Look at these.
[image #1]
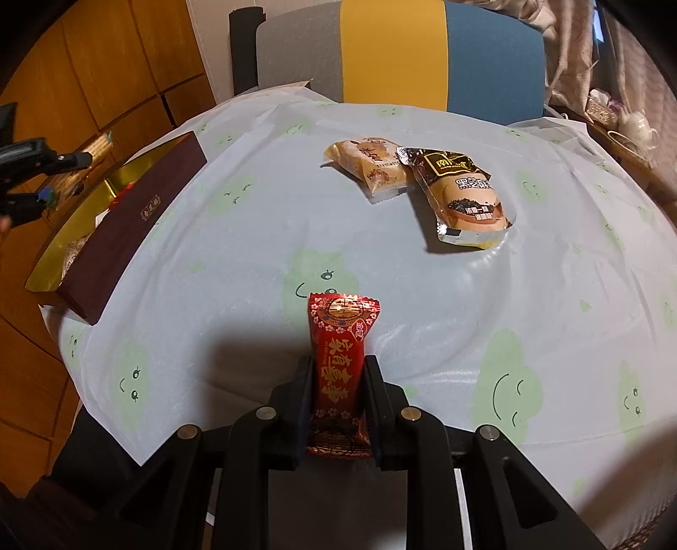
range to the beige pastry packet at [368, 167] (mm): 198
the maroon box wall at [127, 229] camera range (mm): 190
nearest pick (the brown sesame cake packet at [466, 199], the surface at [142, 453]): surface at [142, 453]
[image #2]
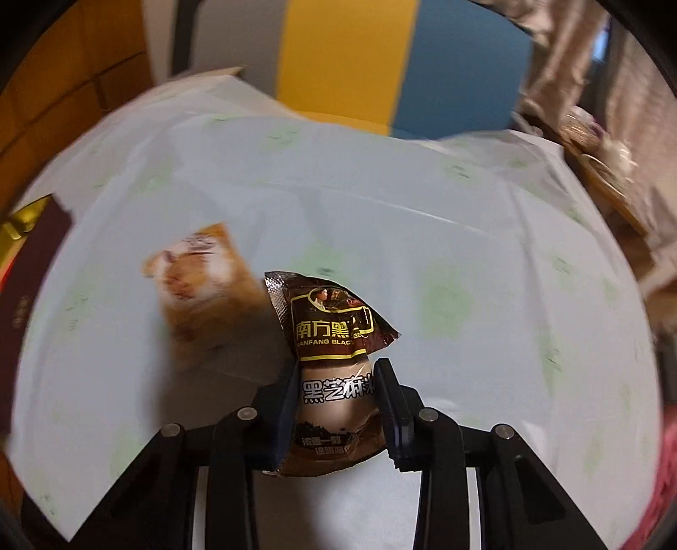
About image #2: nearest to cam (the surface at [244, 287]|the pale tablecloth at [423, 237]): surface at [244, 287]
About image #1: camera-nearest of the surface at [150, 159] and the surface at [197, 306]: surface at [197, 306]
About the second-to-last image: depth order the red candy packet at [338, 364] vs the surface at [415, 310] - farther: surface at [415, 310]
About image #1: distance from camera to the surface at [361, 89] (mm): 726
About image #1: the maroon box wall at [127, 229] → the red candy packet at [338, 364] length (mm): 246
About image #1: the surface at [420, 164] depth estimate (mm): 188
